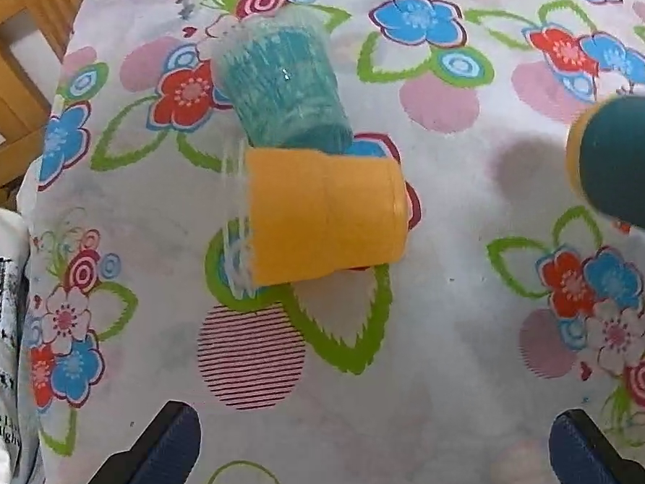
What gripper opening do I need for the orange cup at [321, 215], in centimeters?
7.1 cm
Could you estimate how far the orange cup at [321, 215] is from the camera, in centimeters?
18.6 cm
